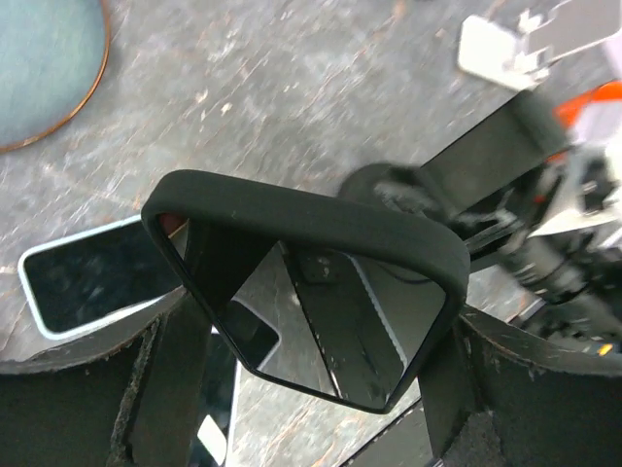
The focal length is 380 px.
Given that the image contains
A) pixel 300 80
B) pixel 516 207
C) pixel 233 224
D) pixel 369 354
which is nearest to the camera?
pixel 233 224

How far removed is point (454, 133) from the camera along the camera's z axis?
432 millimetres

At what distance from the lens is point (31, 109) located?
1.006 ft

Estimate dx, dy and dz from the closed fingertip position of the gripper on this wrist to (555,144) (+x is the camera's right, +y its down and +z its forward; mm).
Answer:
(114, -61, 28)

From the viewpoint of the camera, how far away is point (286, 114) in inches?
14.92

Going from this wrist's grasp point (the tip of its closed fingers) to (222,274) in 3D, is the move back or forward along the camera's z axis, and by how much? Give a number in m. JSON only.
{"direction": "back", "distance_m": 0.045}

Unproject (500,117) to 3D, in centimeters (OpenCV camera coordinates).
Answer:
(9.3, -5.9, 19.1)

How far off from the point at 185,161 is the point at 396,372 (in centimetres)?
29.0

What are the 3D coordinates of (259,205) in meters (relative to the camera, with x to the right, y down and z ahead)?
(-0.012, -0.006, 0.081)

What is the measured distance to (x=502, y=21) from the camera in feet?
1.53

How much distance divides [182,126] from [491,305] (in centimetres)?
37.5

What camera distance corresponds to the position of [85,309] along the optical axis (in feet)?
1.01

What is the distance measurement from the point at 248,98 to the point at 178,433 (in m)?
0.33

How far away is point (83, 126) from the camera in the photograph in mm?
327

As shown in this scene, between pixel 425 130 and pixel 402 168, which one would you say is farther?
pixel 425 130

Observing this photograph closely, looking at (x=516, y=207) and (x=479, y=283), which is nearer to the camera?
(x=516, y=207)

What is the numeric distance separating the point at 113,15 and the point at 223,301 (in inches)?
13.76

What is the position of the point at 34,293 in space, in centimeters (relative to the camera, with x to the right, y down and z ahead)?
(-22.3, 4.6, 29.8)

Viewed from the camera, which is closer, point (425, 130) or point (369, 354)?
point (369, 354)

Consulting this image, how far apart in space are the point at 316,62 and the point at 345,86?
3.8 cm

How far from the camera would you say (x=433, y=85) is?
0.43 metres

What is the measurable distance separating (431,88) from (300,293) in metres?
0.40

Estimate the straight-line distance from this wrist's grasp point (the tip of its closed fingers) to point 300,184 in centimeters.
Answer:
23.8

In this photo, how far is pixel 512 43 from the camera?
17.92 inches

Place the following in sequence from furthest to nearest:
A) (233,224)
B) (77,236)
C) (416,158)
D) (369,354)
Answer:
(416,158), (77,236), (369,354), (233,224)

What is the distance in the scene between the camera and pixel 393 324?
0.10 metres

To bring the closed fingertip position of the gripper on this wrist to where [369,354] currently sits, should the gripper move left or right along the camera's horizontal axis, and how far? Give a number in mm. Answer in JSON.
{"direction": "right", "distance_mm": 19}
